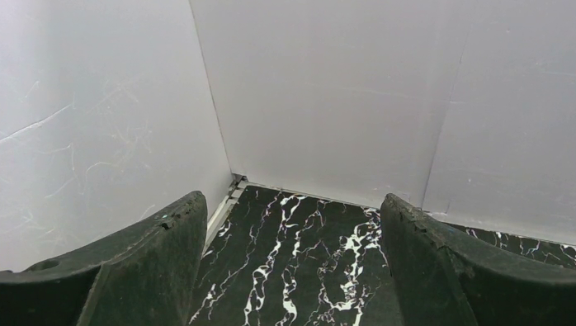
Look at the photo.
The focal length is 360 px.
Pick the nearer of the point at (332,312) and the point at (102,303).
The point at (102,303)
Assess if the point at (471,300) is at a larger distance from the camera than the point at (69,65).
No
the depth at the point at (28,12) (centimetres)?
33.9 cm
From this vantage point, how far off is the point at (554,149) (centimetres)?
50.2 cm
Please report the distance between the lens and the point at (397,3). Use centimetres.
45.8 cm
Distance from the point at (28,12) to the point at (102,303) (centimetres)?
37.9 cm
